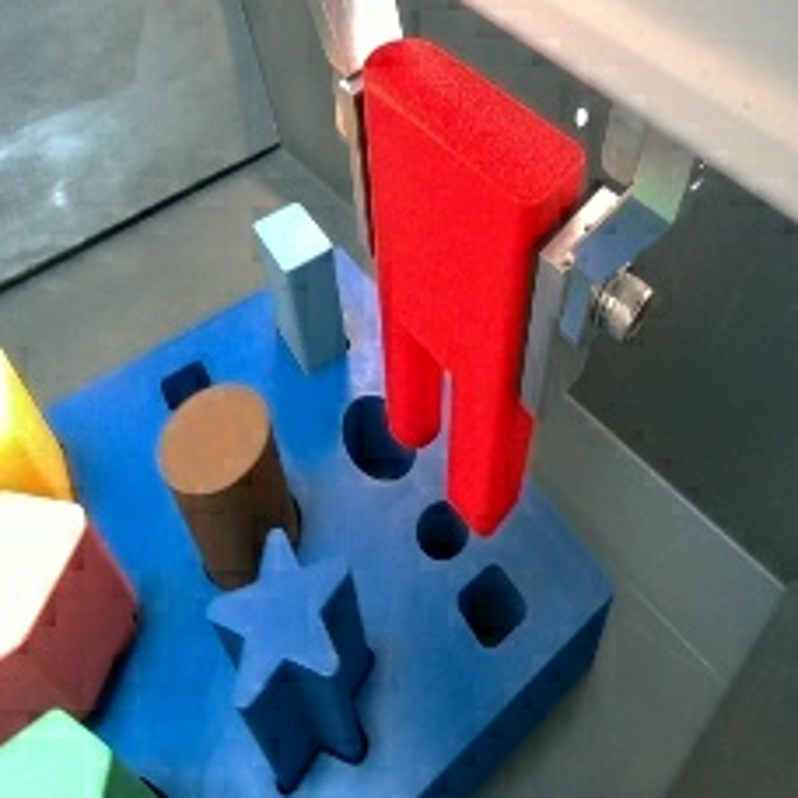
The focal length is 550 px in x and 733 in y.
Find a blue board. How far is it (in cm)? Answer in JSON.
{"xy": [474, 642], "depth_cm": 20.7}
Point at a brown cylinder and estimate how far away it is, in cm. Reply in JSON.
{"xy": [218, 456], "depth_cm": 19.4}
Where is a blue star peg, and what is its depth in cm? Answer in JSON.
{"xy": [295, 638], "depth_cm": 15.7}
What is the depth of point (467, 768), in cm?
20.0
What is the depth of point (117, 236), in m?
0.456
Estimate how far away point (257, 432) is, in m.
0.199
